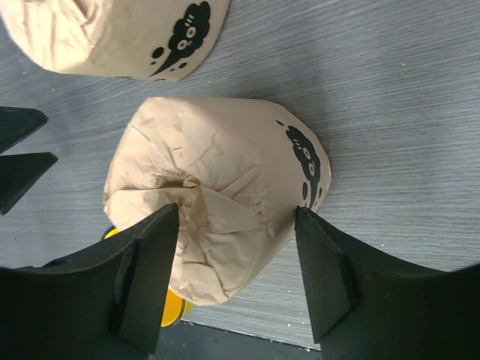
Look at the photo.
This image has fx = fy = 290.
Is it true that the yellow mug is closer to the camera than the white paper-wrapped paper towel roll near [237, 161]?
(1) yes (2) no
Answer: (2) no
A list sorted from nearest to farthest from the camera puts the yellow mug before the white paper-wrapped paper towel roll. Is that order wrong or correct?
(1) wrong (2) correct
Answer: (1) wrong
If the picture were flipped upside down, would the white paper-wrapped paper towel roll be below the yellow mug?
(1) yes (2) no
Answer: (1) yes
